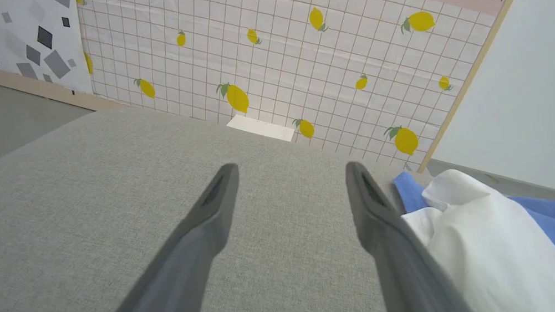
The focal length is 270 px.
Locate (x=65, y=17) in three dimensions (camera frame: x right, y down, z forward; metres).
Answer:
(-0.741, -0.484, 0.923)

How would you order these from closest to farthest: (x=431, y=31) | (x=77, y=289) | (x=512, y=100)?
(x=77, y=289) < (x=431, y=31) < (x=512, y=100)

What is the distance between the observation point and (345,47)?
812 millimetres

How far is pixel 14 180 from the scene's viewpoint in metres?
0.272

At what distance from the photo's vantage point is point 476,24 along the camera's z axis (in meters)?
0.714

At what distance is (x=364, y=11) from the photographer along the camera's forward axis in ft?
2.480

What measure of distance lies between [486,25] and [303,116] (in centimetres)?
57.8

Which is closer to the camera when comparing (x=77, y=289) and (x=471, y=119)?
(x=77, y=289)

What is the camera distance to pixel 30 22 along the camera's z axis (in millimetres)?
957

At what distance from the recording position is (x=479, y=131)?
3.438ft

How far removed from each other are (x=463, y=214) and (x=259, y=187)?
0.693 ft

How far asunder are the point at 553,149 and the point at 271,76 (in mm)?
1153

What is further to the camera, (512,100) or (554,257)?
(512,100)

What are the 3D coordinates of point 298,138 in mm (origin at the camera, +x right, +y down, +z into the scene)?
(73, -64, 989)

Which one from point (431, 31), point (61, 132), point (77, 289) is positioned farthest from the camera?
point (431, 31)

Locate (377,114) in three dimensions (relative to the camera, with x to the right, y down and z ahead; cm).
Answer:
(33.0, -13.6, 89.5)

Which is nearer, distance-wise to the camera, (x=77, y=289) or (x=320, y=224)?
(x=77, y=289)

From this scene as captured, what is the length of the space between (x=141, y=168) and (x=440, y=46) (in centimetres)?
83.0

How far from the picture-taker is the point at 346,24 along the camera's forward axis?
30.76 inches

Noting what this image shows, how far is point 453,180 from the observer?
1.004 feet

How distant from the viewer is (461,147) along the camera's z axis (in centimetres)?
109.7

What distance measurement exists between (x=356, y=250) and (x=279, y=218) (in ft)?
0.265

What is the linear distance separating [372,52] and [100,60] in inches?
37.43
